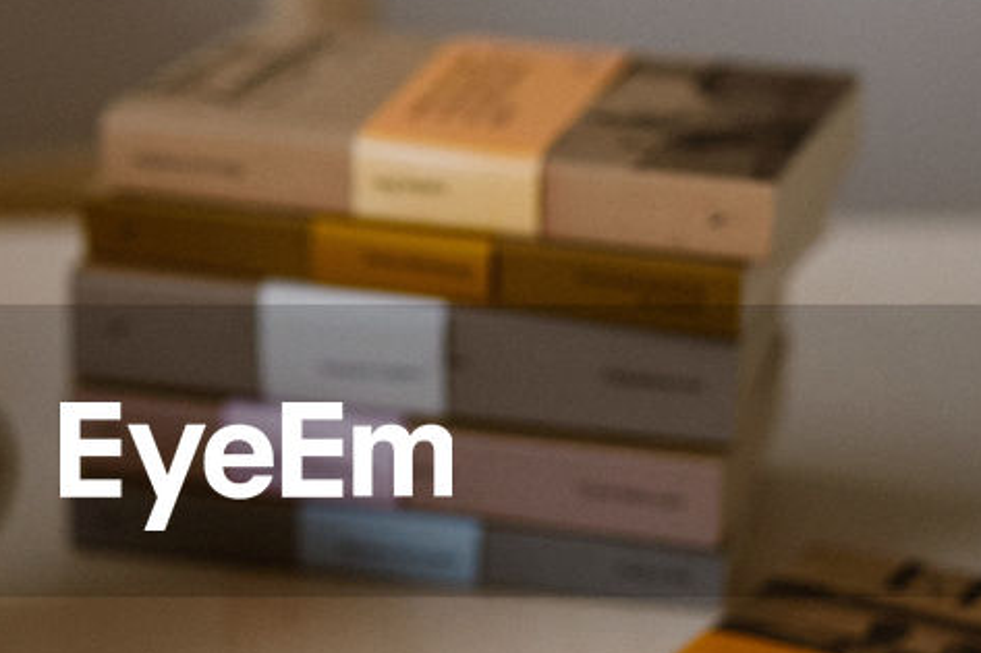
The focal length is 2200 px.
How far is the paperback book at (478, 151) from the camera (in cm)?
68.7
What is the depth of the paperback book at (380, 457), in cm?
68.3
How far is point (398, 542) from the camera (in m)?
0.691
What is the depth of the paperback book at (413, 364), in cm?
67.6
